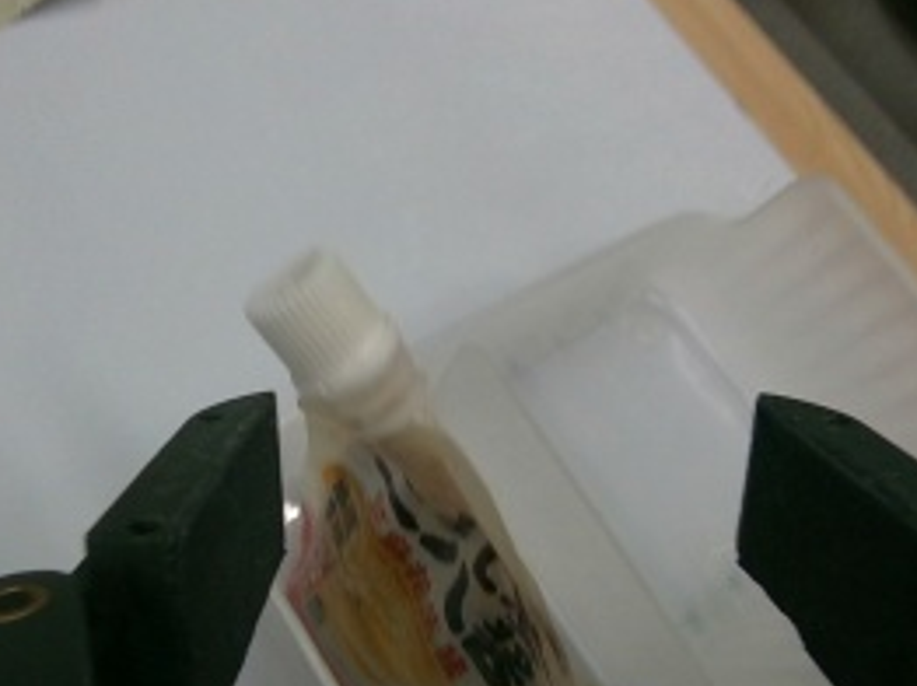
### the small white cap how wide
approximately 0.017 metres

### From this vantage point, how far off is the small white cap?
approximately 0.112 metres

